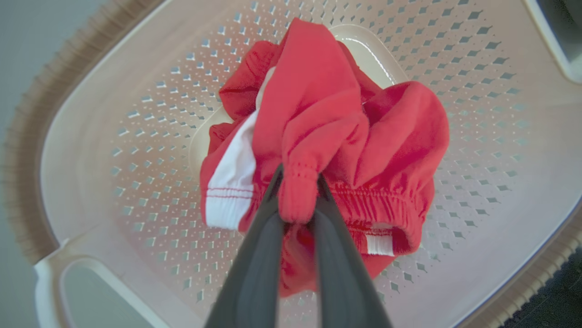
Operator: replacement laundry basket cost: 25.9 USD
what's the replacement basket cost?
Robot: 25.9 USD
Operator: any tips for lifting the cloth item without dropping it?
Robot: Pinch a thick fold firmly and lift slowly so the loose fabric doesn't slip or snag on the basket.
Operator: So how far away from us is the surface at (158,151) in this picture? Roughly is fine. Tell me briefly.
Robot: Its depth is about 17 centimeters.
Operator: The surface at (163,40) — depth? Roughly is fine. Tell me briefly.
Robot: The camera is 11 centimeters from the surface at (163,40).
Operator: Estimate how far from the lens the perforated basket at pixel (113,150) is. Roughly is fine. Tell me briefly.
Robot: About 13 centimeters from the camera.
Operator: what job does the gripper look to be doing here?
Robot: It seems to be picking up a piece of clothing from, or putting it into, a laundry basket.
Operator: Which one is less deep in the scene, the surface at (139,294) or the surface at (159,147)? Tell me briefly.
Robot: I'd say the surface at (139,294).
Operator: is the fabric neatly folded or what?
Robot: no, crumpled and bunched up
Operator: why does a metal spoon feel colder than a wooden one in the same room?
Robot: Metal conducts heat away from your hand faster than wood does, even though both are at the same temperature.
